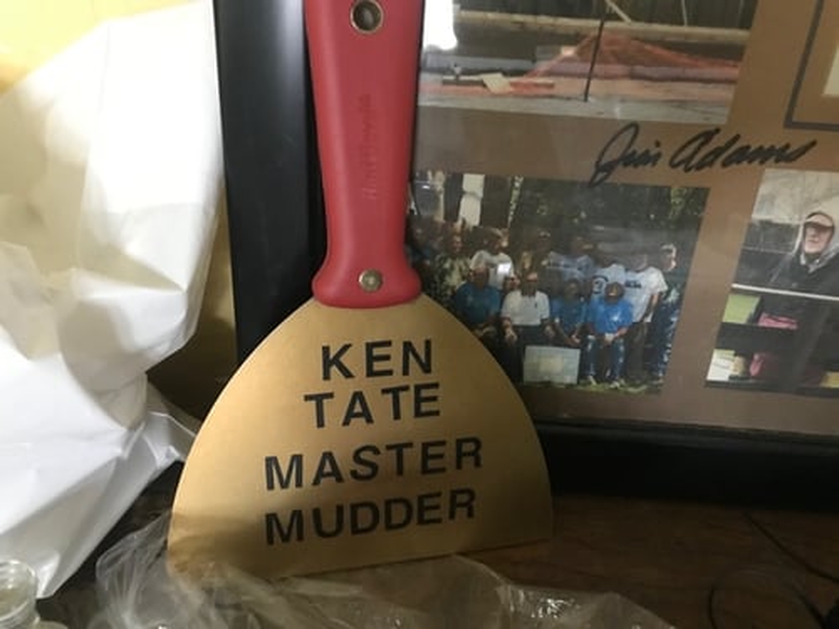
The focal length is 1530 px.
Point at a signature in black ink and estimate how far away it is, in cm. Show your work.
Pixel: (690, 153)
Opposite edges: (598, 156), (816, 143)
Apparent span = √((816 − 598)² + (156 − 143)²) = 218 px
Physical span ≈ 9.4 cm
Depth = focal length × physical span ÷ apparent span = 1530 × 9.4 ÷ 218 = 66.0 cm
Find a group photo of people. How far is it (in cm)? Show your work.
Pixel: (561, 270)
Opposite edges: (410, 227), (682, 301)
Apparent span = √((682 − 410)² + (301 − 227)²) = 282 px
Physical span ≈ 12.7 cm
Depth = focal length × physical span ÷ apparent span = 1530 × 12.7 ÷ 282 = 68.9 cm
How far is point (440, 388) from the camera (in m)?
0.688
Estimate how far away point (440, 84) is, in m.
0.647
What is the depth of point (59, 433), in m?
0.646
